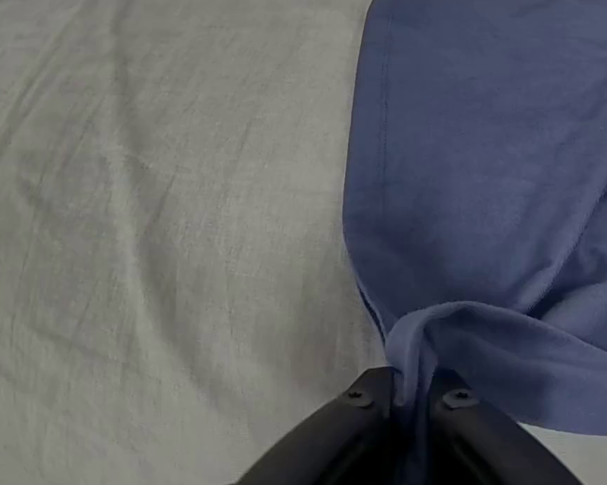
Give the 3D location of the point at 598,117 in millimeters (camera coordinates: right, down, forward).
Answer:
(182, -77, 191)

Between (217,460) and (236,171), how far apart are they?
0.139m

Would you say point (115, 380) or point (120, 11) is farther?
point (120, 11)

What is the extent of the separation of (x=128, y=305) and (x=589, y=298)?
211 millimetres

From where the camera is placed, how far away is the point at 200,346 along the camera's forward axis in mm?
170

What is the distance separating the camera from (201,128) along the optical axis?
23.1 cm

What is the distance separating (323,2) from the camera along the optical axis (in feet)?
0.926

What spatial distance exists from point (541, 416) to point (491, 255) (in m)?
0.074

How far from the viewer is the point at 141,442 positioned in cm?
15.5

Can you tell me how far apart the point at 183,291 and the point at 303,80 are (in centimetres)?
14.6

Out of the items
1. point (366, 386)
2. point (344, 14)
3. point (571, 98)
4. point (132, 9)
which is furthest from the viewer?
point (132, 9)

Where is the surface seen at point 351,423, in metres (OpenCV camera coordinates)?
(0.009, 0.041, 0.084)

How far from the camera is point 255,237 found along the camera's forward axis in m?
0.190

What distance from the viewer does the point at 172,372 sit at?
6.55 inches

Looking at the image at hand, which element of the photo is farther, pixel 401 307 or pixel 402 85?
pixel 402 85

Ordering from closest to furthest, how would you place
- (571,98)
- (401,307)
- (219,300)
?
(401,307) < (219,300) < (571,98)

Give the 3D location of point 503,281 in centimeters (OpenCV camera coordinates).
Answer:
(8.5, 1.9, 15.5)

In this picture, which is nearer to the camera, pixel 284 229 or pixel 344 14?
pixel 284 229

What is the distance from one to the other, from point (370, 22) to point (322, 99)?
8.7cm

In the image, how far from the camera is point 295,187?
0.200 m

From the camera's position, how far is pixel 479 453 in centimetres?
6.7

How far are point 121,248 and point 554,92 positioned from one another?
0.274 meters

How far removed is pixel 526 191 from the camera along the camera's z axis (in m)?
0.173
